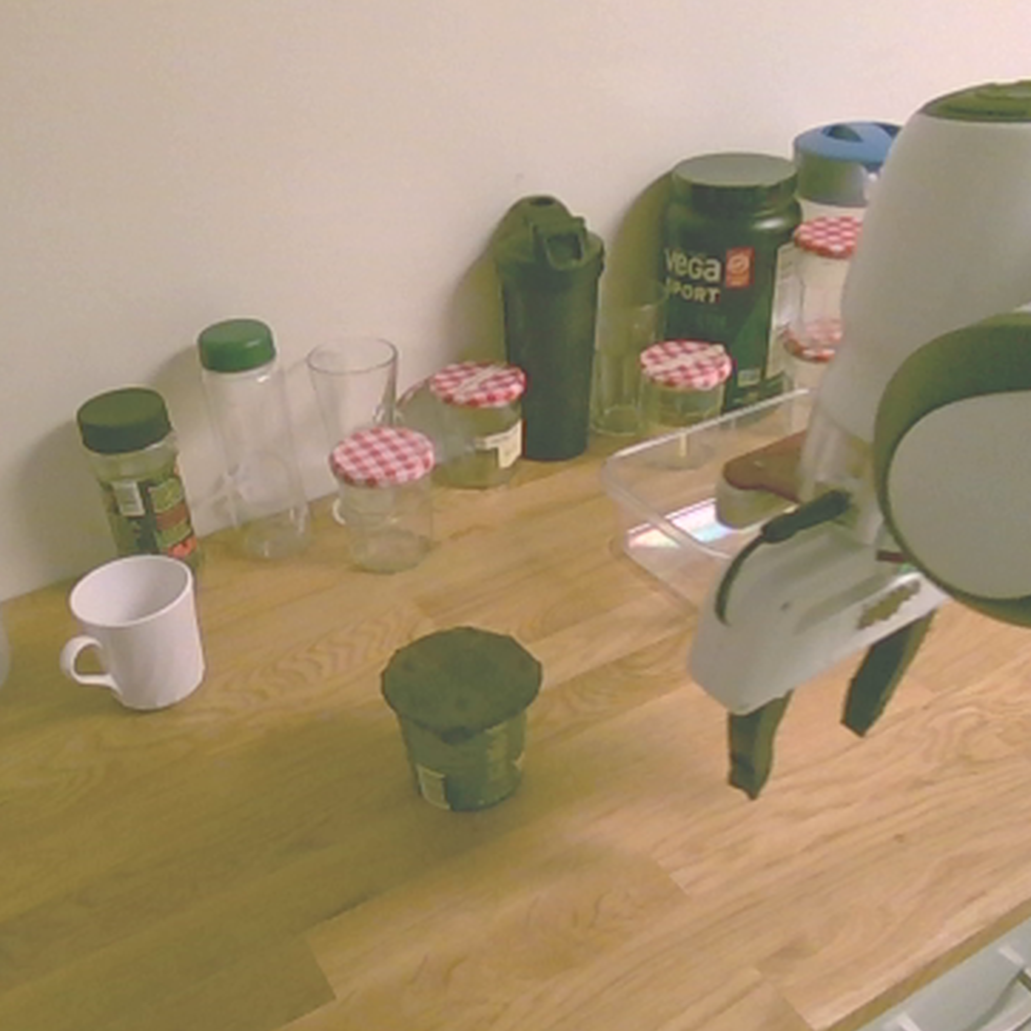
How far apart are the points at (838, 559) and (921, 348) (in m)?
0.097
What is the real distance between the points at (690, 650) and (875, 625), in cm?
10.0
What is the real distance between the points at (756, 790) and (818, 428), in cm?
20.4
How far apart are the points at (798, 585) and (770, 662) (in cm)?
4.2
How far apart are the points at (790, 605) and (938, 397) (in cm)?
15.4
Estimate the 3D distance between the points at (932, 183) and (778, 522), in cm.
13.7
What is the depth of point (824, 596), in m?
0.493
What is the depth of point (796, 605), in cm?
47.7
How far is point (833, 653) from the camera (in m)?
0.524
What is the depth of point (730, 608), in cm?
47.6
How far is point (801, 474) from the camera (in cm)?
49.3
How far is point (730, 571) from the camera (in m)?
0.461
